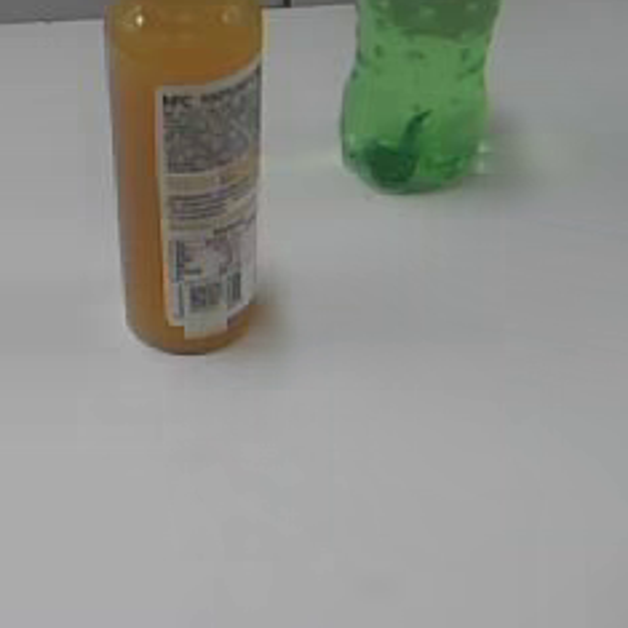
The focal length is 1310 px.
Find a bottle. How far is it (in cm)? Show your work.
Location: (185, 148)
Opposite edges: (110, 116), (260, 116)
Size in pixels = 260 - 110 = 150 px
Actual size ~ 5.0 cm
Depth = focal length * actual size / size in pixels = 1310 * 5.0 / 150 = 43.7 cm
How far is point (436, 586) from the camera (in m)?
0.428
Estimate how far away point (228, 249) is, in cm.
47.2
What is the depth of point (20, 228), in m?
0.563
